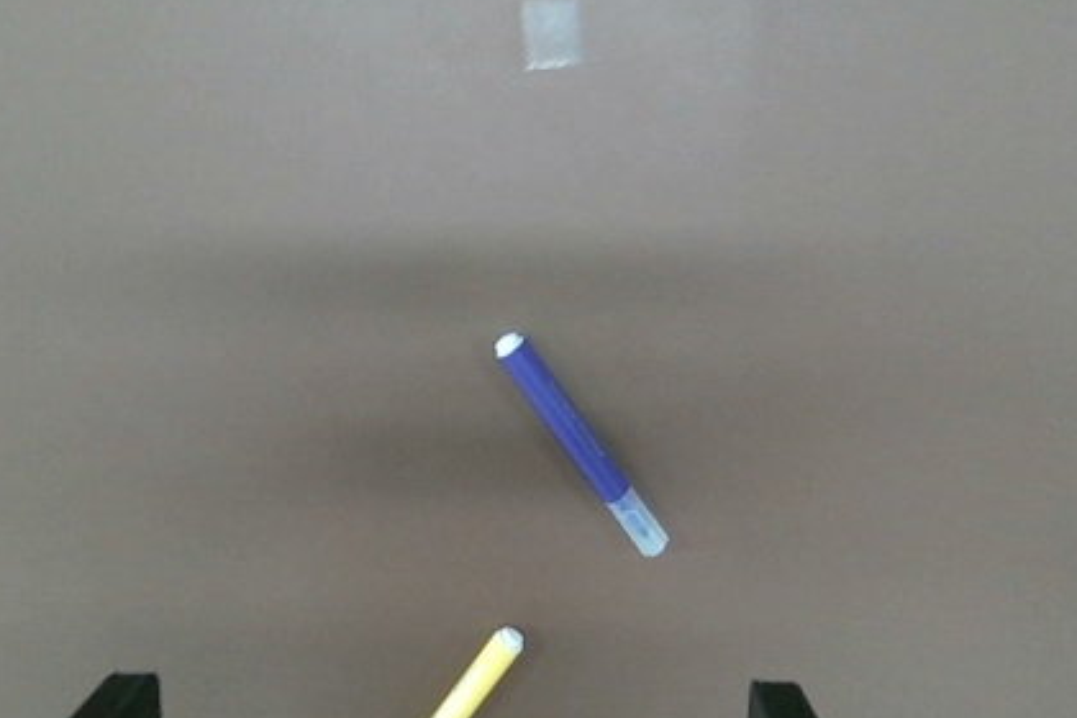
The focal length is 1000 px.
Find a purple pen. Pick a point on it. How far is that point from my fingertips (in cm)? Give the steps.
Where the fingertips would meet: pixel (458, 702), depth ≈ 16.4 cm
Purple pen: pixel (516, 352), depth ≈ 47.6 cm
Forward = object depth − fingertip depth = 47.6 − 16.4 = 31.2 cm
Right of the fingertips ≈ 0.8 cm
Down from the fingertips ≈ -5.0 cm
Distance = √(forward² + right² + down²) = √(31.2² + 0.8² + (-5.0)²) = 31.6 cm
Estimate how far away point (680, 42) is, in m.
0.447
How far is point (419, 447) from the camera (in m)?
0.493
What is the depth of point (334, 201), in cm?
46.4
